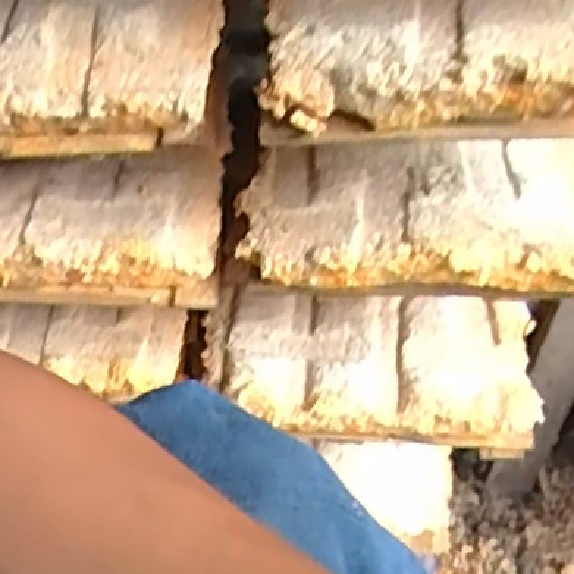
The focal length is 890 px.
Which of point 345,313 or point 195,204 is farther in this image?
point 345,313

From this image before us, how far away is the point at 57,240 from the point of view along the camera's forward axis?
1.861 feet

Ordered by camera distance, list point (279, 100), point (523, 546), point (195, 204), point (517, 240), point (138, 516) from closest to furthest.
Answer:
point (138, 516) → point (279, 100) → point (517, 240) → point (195, 204) → point (523, 546)

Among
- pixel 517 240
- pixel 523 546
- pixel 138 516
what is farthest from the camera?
pixel 523 546

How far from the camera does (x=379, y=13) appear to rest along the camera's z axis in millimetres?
490

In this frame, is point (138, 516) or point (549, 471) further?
point (549, 471)

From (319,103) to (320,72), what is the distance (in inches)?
0.77

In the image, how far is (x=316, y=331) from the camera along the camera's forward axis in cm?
67.5

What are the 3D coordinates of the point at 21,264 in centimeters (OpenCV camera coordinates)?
(-16.7, -1.4, 55.3)

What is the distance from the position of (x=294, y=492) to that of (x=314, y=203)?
10.66 inches

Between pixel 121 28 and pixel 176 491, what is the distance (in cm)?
32.7

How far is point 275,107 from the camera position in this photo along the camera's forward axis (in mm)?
461

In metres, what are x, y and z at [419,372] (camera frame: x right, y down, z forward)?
(0.093, 0.060, 0.638)

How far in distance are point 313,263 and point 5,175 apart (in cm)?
23.0

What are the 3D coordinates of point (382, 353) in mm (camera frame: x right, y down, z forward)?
(70, 49, 663)

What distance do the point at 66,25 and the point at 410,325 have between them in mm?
327

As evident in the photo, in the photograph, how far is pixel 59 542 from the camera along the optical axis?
0.882ft

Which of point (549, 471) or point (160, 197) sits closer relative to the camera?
point (160, 197)

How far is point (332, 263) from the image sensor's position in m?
0.535

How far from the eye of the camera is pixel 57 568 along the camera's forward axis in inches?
10.52

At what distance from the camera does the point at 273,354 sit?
667 millimetres

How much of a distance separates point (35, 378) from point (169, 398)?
7.4 cm

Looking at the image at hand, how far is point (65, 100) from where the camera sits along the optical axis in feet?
1.628
